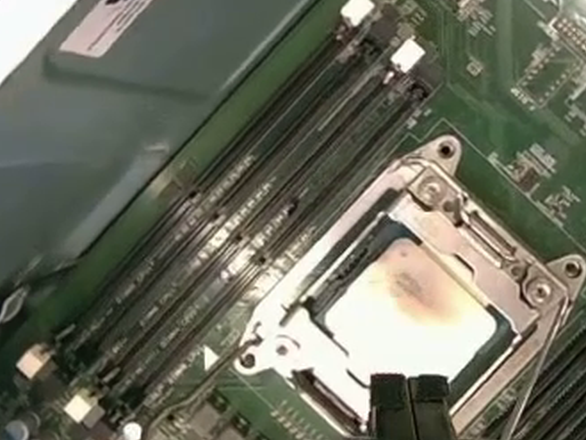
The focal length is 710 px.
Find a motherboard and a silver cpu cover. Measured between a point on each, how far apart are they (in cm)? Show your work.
Motherboard: pixel (520, 162), depth ≈ 22.7 cm
Silver cpu cover: pixel (414, 285), depth ≈ 22.0 cm
Offset in the image plane ≈ 5.1 cm
Depth offset = 22.7 − 22.0 = 0.7 cm
Total distance = √(offset in the image plane² + depth offset²) = √(5.1² + 0.7²) = 5.1 cm
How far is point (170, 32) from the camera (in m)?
0.15
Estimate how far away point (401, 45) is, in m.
0.21
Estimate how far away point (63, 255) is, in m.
0.22
